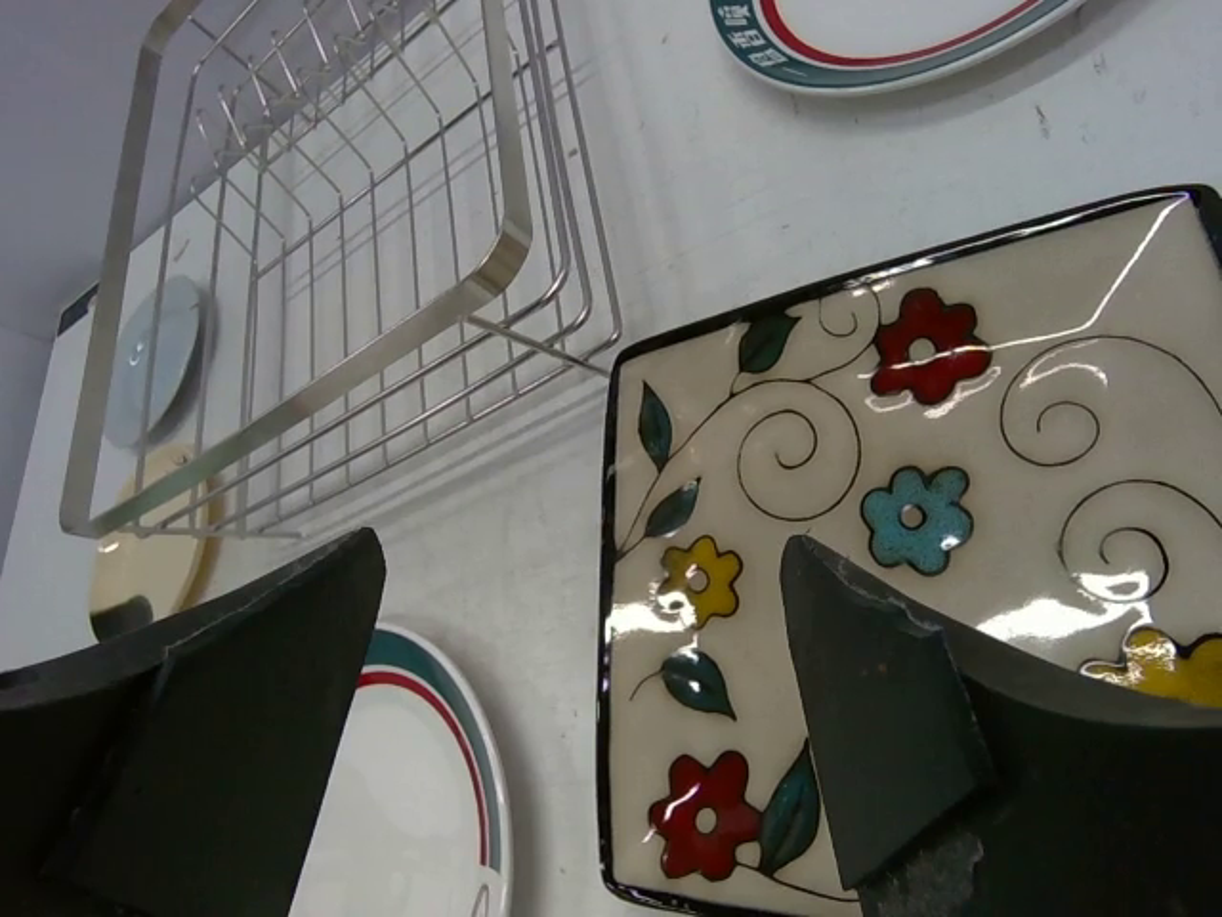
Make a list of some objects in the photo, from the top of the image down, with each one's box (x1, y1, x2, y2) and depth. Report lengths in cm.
1. metal wire dish rack: [61, 0, 621, 537]; 49.5 cm
2. white plate: [710, 0, 1085, 94]; 32.2 cm
3. square floral plate: [598, 187, 1222, 915]; 23.1 cm
4. white plate: [105, 275, 200, 447]; 61.6 cm
5. beige plate: [90, 443, 206, 619]; 53.0 cm
6. white plate: [290, 625, 512, 917]; 33.7 cm

